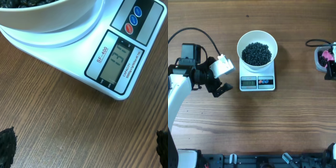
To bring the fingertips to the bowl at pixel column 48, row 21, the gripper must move 3 cm to the left, 6 cm up and 6 cm forward.
